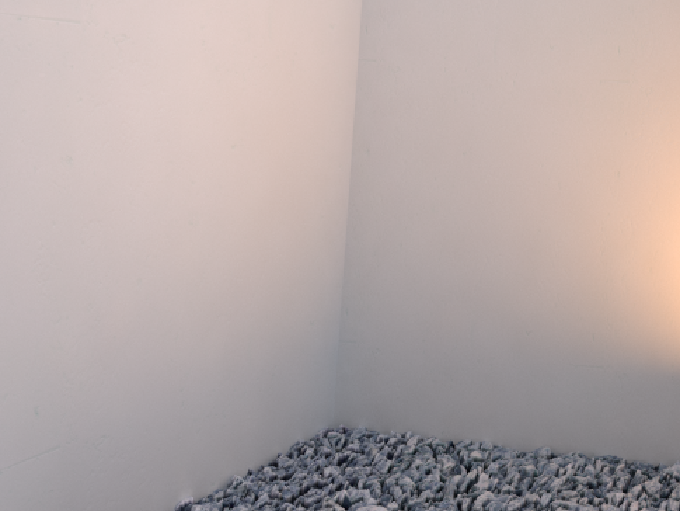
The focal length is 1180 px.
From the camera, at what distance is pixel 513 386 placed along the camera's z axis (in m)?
3.73

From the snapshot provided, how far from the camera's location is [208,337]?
10.8 ft

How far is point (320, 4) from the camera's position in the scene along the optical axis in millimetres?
3594

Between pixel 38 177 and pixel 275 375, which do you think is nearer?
pixel 38 177

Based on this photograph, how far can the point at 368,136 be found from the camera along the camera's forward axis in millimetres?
3857

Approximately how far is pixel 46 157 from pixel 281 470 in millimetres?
1237

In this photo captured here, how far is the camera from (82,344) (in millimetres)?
2862

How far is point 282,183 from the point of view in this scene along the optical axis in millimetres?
3528

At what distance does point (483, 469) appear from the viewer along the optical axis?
3504mm

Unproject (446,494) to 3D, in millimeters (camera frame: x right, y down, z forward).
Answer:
(292, 652, 3334)

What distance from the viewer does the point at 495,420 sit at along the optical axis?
3.77 m

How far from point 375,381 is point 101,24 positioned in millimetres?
1554

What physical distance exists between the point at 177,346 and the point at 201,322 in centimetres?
10

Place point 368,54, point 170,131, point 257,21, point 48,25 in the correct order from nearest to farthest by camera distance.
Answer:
point 48,25 < point 170,131 < point 257,21 < point 368,54

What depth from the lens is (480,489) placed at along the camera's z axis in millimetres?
3347

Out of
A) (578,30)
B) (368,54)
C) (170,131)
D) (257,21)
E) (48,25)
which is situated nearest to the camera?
(48,25)

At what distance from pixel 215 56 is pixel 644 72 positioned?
1181 mm

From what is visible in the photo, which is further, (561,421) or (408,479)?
(561,421)

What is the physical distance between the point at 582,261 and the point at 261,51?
1.09 m

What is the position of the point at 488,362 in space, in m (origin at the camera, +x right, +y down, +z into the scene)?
(0.45, 0.34, 3.76)

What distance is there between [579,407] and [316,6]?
142 cm

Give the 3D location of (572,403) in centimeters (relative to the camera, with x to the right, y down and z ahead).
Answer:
(69, 46, 366)

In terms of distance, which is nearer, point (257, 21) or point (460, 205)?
point (257, 21)
